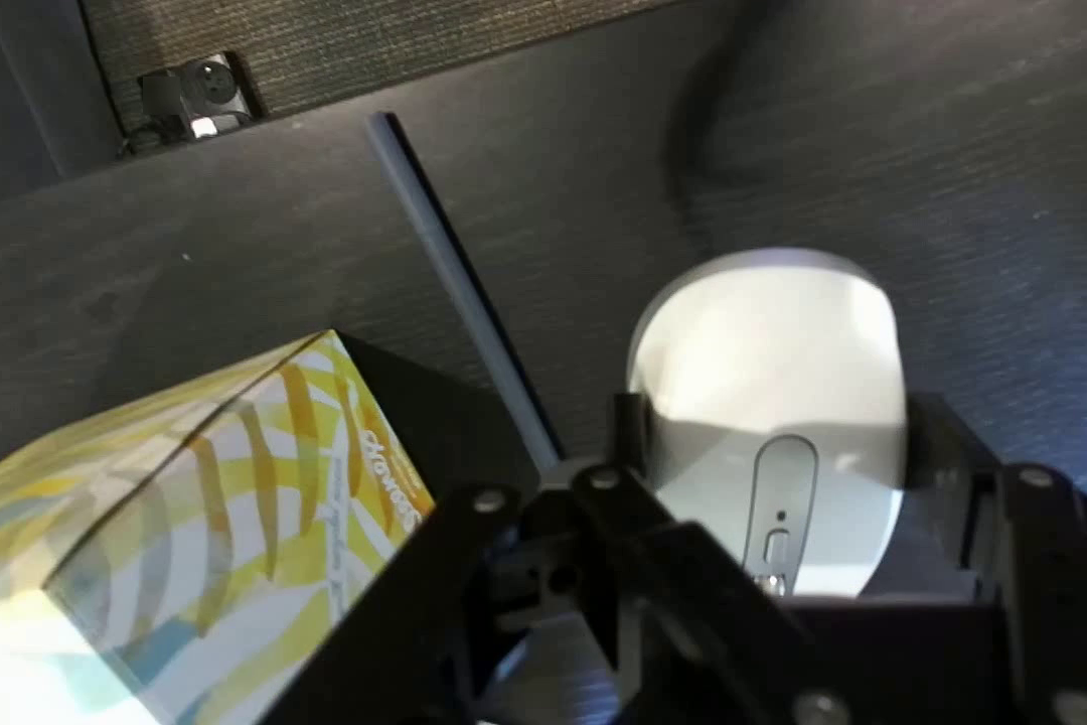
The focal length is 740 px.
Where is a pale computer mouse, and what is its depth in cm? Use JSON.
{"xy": [765, 364], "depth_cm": 14.6}
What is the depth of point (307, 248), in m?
0.24
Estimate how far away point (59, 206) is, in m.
0.23
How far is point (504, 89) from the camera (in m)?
0.21
